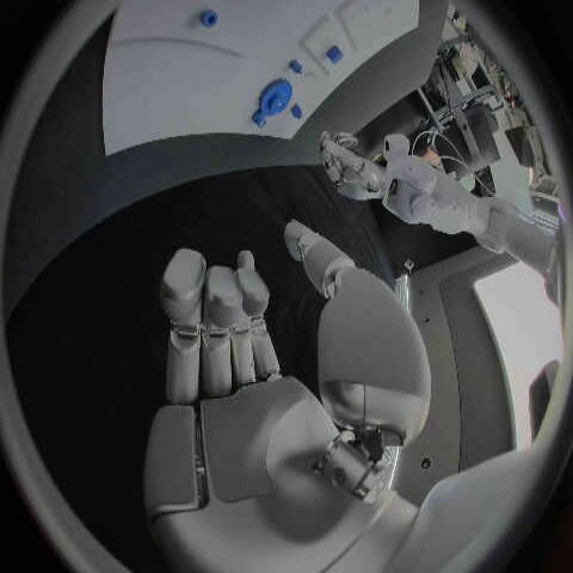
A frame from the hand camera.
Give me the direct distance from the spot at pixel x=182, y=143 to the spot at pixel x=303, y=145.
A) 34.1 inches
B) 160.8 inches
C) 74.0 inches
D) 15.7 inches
D
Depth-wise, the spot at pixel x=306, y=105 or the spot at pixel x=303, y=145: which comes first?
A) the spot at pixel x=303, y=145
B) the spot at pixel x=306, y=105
B
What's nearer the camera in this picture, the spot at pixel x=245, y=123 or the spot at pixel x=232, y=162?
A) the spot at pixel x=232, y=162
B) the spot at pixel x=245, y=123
B
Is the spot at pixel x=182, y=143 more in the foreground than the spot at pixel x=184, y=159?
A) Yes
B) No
A
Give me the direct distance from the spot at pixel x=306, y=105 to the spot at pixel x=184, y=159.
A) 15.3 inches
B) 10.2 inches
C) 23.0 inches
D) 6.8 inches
B
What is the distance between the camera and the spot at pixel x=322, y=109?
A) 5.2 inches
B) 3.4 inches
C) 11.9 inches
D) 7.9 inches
C
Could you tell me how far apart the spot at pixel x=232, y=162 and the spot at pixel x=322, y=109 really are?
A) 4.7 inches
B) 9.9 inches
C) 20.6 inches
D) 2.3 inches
B
